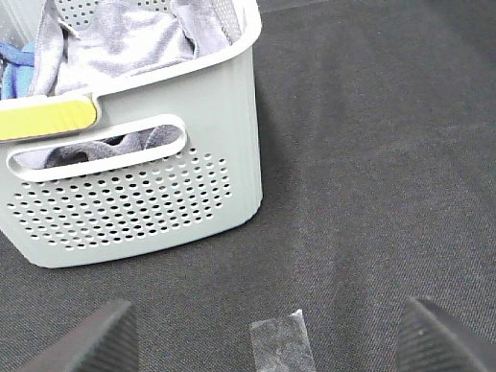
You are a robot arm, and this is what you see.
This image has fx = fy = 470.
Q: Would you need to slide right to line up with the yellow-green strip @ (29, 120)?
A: No.
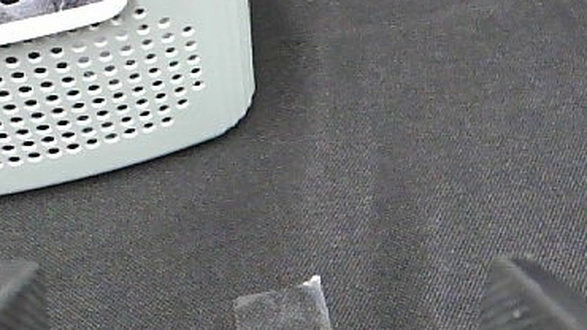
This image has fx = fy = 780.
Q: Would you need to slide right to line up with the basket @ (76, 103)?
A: No.
